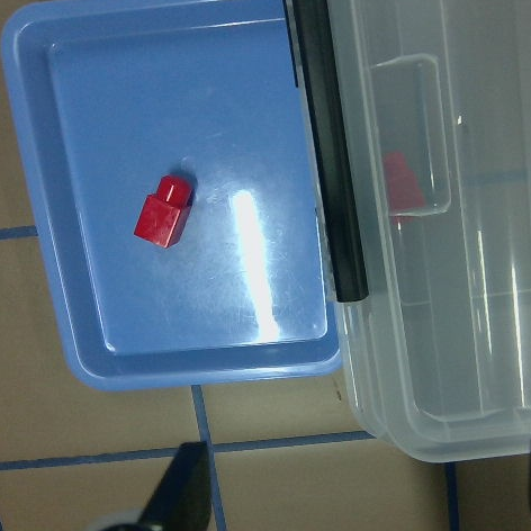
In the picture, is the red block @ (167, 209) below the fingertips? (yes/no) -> no
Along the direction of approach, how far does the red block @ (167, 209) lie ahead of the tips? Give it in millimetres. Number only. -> 281
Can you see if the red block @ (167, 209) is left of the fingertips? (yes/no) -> yes
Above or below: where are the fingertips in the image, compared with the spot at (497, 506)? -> above
